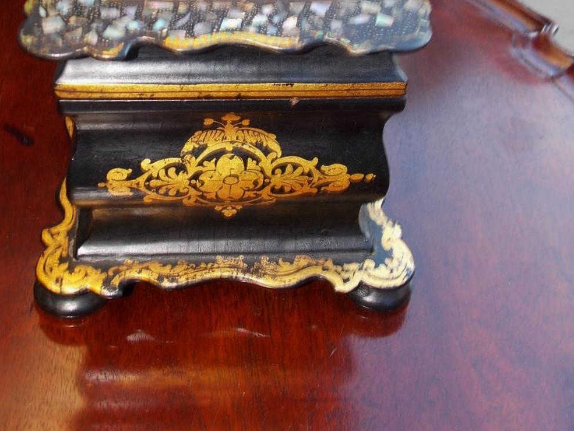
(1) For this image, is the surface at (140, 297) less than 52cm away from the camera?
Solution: No.
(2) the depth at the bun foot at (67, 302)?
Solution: Depth: 71.3cm.
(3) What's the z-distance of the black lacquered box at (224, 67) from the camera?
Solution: About 66.8cm from the camera.
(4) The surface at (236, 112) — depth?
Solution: I'd estimate 67.8cm.
